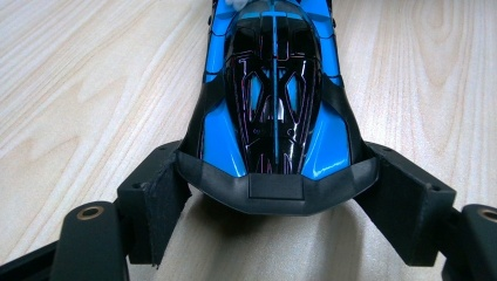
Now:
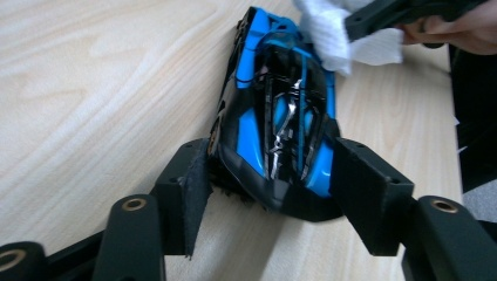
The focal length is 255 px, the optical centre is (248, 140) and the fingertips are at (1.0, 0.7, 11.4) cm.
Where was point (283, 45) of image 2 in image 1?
[252, 15]
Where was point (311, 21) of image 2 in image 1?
out of view
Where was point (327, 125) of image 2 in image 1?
[322, 88]
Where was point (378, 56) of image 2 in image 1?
out of view
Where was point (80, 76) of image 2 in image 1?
[73, 124]
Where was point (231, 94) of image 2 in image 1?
[200, 92]
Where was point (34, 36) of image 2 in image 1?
[33, 102]
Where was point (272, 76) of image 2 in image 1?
[238, 56]
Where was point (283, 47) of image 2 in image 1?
[251, 18]
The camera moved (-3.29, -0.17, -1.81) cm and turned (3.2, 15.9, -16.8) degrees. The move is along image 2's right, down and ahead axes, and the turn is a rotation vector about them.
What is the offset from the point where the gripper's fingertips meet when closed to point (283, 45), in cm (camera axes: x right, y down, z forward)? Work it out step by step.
In image 1: (252, 15)
Lens distortion: small
With the camera's turn undone = (252, 15) rotated by (-3.2, -15.9, 16.8) degrees = (216, 27)
Parallax in x = 216 - 283 = -67 px
Pixels from centre = 216 - 248 = -32 px
Depth = (focal length * move right - pixels from centre * move ahead) / parallax = (255 * (-3.29) - (-32) * (-1.81)) / (-67) = (-838.95 - 57.92) / (-67) = -896.87 / (-67) = 13.4 cm
Right of the camera = (x - centre x) * depth / focal length = (283 - 248) * 13.4 / 255 = 1.8 cm
Down from the camera = (y - centre y) * depth / focal length = (45 - 140) * 13.4 / 255 = -5.0 cm
Offset = (right, down, depth) - fingertips = (1.8, -5.0, 13.4) - (1.0, 0.7, 11.4) = (0.8, -5.7, 2.0) cm
Between the fingers? no
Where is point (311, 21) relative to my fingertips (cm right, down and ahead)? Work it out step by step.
In image 1: out of view, so can't triangulate
Depth by eye ~ 14.2 cm
Right of the camera = (x - centre x) * depth / focal length = (311 - 248) * 14.2 / 255 = 3.5 cm
Down from the camera = (y - centre y) * depth / focal length = (21 - 140) * 14.2 / 255 = -6.6 cm
Offset = (right, down, depth) - fingertips = (3.5, -6.6, 14.2) - (1.0, 0.7, 11.4) = (2.5, -7.3, 2.8) cm
Between the fingers? no
